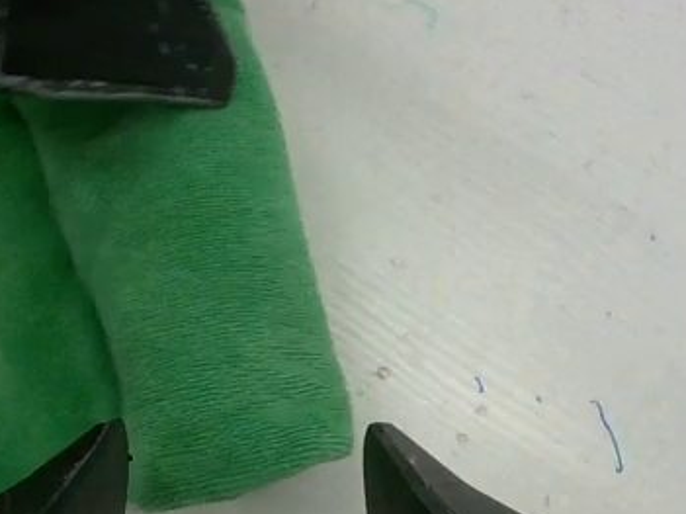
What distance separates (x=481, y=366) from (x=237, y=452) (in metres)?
0.102

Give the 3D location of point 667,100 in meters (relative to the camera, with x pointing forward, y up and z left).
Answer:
(0.278, 0.051, -0.108)

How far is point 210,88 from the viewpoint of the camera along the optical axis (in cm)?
19.3

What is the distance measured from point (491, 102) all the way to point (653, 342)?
0.310ft

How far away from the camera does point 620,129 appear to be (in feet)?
0.896

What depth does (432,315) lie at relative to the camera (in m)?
0.249

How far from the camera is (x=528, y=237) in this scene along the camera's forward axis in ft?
0.853

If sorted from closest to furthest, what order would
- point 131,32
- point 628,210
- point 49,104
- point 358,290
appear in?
point 131,32, point 49,104, point 358,290, point 628,210

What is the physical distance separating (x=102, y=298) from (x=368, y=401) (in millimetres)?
93

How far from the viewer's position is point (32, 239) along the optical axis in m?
0.211

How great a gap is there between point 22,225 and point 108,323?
0.164 feet

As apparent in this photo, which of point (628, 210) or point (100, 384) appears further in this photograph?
point (628, 210)

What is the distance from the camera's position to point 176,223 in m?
0.184

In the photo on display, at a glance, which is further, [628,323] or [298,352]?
[628,323]

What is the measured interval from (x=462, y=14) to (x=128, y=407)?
17.6 cm

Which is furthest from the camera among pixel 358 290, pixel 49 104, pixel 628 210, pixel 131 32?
pixel 628 210

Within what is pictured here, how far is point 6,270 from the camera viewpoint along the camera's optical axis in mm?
210

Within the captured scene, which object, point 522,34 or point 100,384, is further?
point 522,34

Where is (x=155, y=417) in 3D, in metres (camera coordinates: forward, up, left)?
(0.172, -0.037, 0.043)

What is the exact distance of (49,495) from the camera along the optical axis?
0.320 feet

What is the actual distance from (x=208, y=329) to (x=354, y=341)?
7.5 cm

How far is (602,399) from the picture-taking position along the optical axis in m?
0.252

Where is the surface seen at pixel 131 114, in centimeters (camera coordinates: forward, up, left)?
(19.5, 3.6, 5.4)
